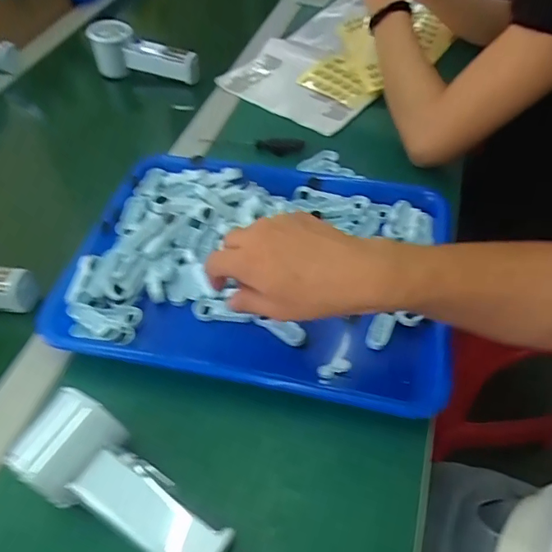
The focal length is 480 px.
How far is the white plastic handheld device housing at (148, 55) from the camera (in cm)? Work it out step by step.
Endpoints: (90, 46), (197, 55)
Real size ≈ 14.7 cm
Size in the image = sqrt((197 - 90)^2 + (55 - 46)^2) = 107 px
Distance = focal length * real size / size in the image = 480 * 14.7 / 107 = 65.9 cm
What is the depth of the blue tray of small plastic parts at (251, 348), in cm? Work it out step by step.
Endpoints: (39, 311), (450, 390)
Real size ≈ 38.3 cm
Size in the image = sqrt((450 - 39)^2 + (390 - 311)^2) = 419 px
Distance = focal length * real size / size in the image = 480 * 38.3 / 419 = 43.9 cm
